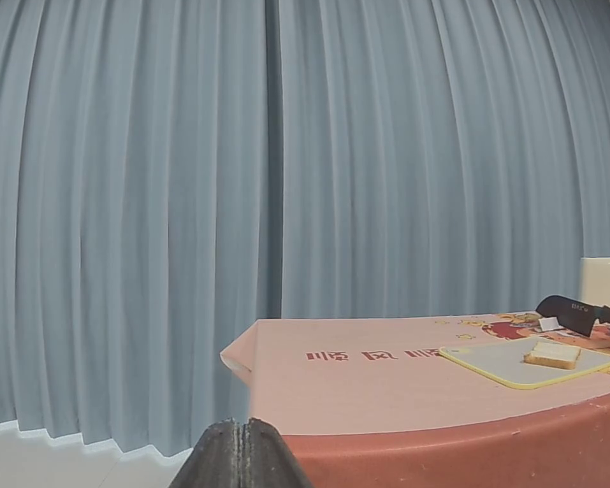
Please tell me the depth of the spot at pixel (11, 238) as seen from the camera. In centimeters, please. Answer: 111.9 centimeters.
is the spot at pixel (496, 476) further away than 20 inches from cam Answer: No.
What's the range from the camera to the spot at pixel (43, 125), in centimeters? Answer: 117.6 centimeters.
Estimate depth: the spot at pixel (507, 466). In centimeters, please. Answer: 25.6 centimeters.
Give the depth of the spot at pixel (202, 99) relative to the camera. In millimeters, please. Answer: 1288 millimeters.
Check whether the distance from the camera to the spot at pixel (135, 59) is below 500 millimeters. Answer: No.
